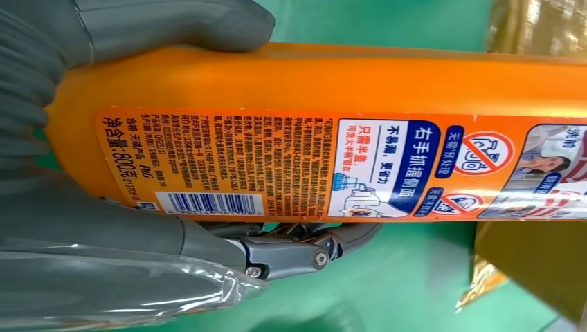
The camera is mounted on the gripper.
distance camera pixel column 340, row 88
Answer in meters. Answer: 0.090 meters
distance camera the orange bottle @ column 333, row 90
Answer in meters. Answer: 0.090 meters
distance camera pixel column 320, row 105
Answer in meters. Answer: 0.091 meters
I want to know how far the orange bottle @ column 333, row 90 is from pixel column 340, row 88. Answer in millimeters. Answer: 2 millimeters
